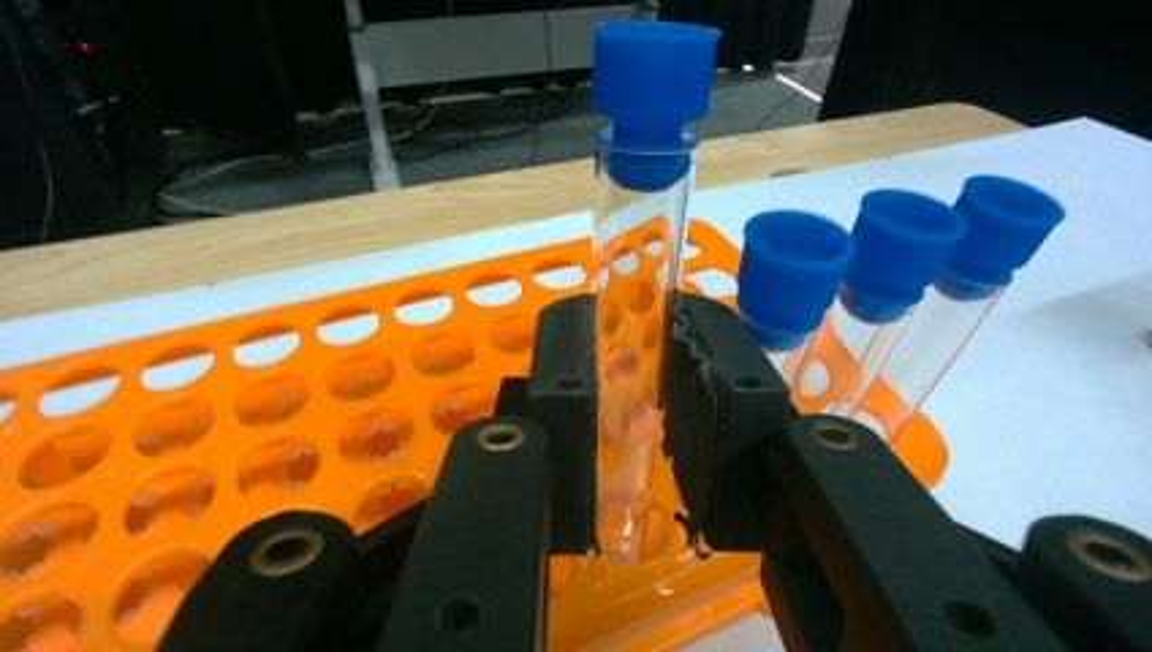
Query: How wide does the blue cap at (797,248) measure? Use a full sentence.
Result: To fit around the blue cap at (797,248), the fingers should spread 1.5 centimetres.
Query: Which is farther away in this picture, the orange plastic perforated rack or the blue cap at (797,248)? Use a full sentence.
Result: As for the orange plastic perforated rack and the blue cap at (797,248), the farther away is the orange plastic perforated rack.
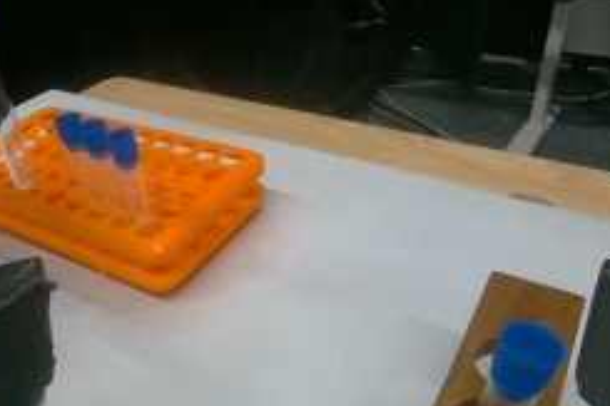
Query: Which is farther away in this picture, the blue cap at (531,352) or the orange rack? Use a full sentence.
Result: As for the blue cap at (531,352) and the orange rack, the farther away is the orange rack.
